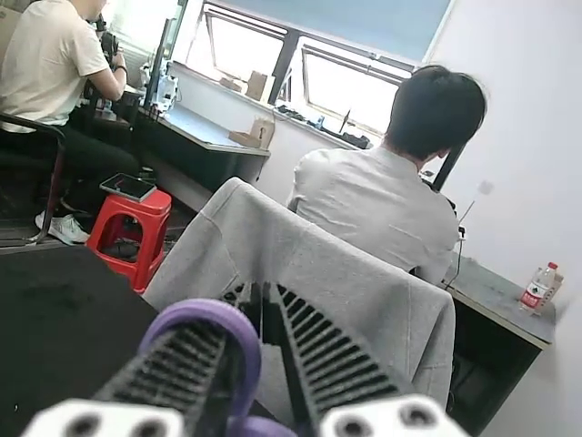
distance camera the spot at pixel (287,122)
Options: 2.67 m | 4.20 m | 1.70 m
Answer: 2.67 m
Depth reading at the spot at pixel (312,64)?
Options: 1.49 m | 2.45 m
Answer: 2.45 m
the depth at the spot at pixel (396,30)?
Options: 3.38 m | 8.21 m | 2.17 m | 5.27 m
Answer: 2.17 m
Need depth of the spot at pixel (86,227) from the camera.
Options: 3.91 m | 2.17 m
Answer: 2.17 m
